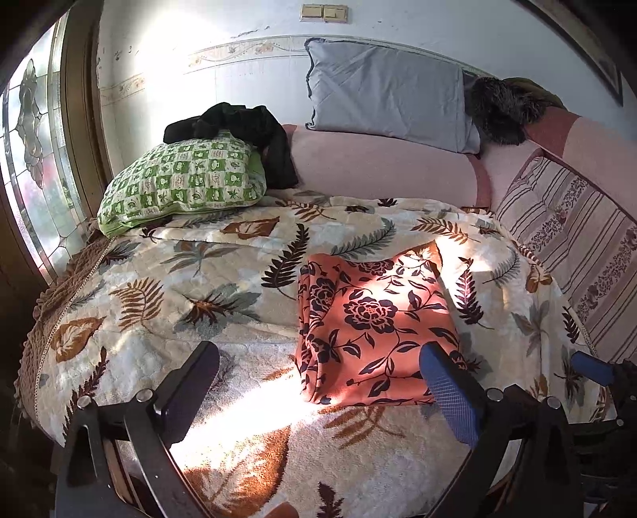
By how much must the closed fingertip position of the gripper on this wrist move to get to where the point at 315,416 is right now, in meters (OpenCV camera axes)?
(-0.003, 0.137, 0.129)

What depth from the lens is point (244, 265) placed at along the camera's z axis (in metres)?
0.477

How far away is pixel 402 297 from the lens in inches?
14.10

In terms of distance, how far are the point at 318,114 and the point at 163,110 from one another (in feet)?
2.309

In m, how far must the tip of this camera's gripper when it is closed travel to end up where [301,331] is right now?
0.194

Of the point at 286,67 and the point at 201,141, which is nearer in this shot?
the point at 201,141

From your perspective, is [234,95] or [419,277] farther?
[234,95]

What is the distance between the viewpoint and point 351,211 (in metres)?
0.664

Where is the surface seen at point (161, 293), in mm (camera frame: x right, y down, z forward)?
(-296, 36, 397)

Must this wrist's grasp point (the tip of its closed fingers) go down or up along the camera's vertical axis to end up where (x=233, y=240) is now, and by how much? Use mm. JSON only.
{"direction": "up", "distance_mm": 109}

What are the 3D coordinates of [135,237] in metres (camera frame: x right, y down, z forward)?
(-0.505, -0.102, 0.539)

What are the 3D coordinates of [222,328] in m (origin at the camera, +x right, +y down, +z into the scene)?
(-0.148, 0.085, 0.355)

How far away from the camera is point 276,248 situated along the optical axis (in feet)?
1.679

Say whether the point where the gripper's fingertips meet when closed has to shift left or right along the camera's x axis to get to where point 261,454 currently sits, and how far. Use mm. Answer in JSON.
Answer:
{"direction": "left", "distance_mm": 64}

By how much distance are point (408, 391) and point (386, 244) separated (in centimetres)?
36.4

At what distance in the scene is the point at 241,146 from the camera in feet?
1.947

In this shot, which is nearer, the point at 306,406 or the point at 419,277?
the point at 306,406

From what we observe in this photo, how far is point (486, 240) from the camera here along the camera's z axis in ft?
1.882

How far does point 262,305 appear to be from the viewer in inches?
15.72

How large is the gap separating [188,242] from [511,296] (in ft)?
2.511

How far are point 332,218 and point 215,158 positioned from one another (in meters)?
0.342

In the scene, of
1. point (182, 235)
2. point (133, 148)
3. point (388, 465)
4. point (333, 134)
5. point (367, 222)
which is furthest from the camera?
point (133, 148)

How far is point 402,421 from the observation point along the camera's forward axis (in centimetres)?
25.4

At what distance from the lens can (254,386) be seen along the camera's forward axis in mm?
286

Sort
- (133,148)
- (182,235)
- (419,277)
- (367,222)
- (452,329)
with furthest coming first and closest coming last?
(133,148)
(367,222)
(182,235)
(419,277)
(452,329)

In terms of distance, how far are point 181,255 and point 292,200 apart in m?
0.339

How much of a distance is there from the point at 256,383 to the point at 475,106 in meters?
1.089
